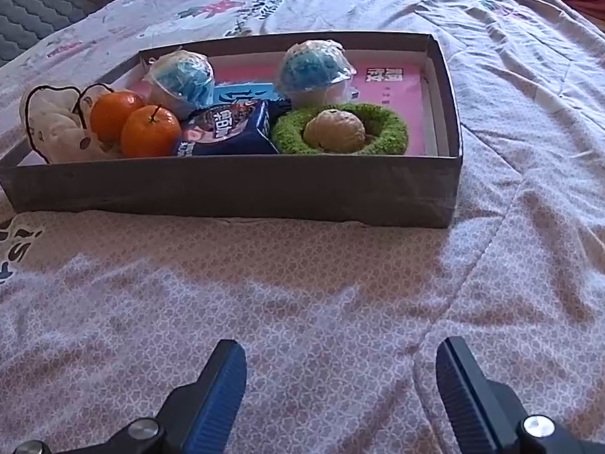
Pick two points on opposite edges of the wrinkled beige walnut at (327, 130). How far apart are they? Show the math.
Real size ≈ 3.2 cm
Edge pixels: (305, 127), (365, 135)
Apparent size = √((365 - 305)² + (135 - 127)²) = 61 px
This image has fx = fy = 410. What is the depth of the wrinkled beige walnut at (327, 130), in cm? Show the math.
Distance = focal length · real size / apparent size = 410 · 3.2 / 61 = 21.5 cm
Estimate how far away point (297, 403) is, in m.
0.127
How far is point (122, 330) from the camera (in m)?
0.147
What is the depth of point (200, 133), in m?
0.216
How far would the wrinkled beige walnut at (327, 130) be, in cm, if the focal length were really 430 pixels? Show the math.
Distance = focal length · real size / apparent size = 430 · 3.2 / 61 = 22.6 cm
